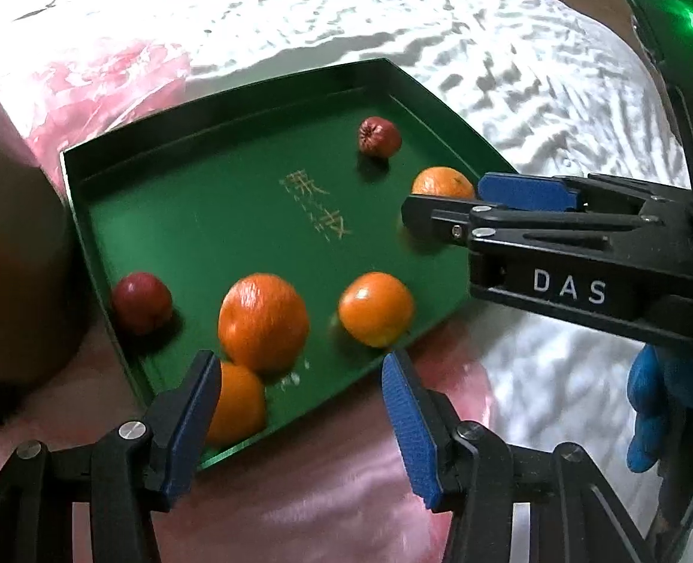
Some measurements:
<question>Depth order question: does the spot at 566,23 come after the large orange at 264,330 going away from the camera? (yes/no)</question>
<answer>Yes</answer>
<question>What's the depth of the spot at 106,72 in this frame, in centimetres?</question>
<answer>24.9</answer>
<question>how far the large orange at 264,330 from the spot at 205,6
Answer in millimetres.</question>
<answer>462</answer>
